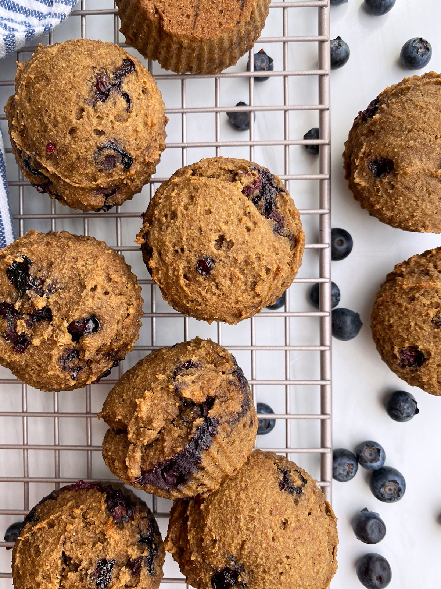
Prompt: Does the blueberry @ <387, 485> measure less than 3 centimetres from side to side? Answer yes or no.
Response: yes

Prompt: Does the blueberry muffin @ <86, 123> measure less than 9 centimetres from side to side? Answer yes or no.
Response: yes

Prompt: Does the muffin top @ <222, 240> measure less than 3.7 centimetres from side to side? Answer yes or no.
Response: no

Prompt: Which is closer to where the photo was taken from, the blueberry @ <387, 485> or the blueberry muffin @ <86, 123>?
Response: blueberry muffin

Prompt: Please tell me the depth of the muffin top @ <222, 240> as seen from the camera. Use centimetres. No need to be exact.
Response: 21

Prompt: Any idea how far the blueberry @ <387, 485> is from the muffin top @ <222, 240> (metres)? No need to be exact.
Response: 0.16

